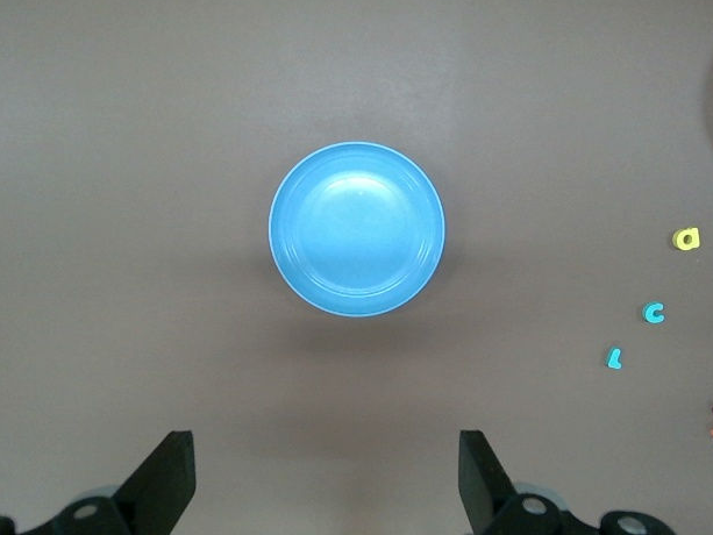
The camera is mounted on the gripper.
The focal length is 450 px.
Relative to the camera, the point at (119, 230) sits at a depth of 536 millimeters.
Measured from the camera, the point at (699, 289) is 537 millimeters away.
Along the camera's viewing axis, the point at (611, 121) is 500 millimeters out.
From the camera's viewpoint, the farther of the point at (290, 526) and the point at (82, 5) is the point at (290, 526).
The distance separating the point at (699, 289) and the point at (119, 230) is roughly 700 millimeters.
